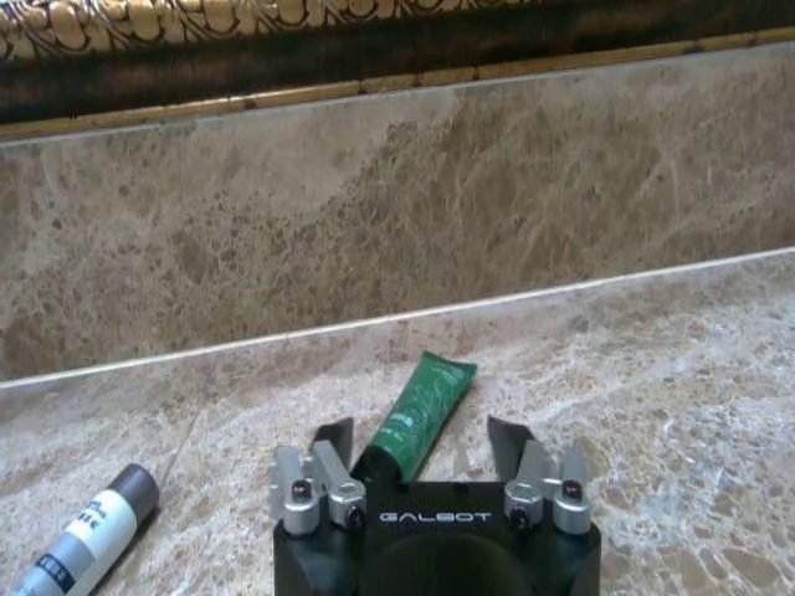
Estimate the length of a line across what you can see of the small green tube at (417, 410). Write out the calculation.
Actual size ≈ 2.7 cm
Edge pixels: (397, 398), (442, 425)
Apparent size = √((442 - 397)² + (425 - 398)²) = 52 px
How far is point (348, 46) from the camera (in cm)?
24.2
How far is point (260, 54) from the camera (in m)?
0.24
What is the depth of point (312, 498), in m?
0.13
